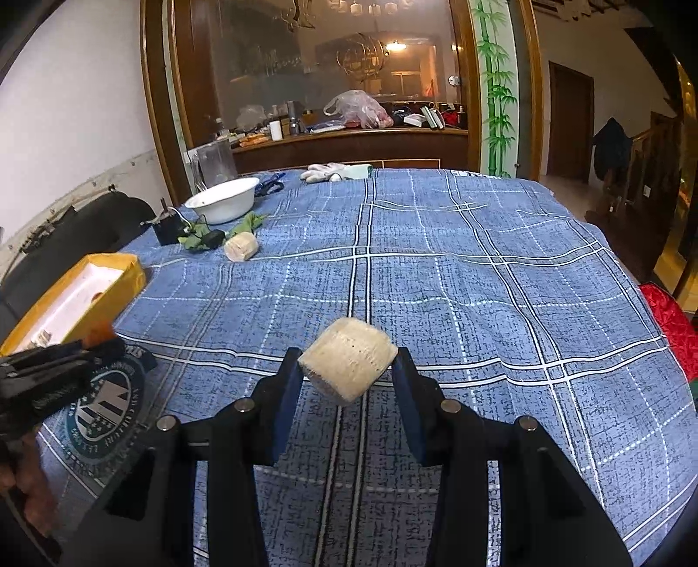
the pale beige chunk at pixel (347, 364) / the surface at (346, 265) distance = 19.0 cm
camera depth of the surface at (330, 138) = 82.8 cm
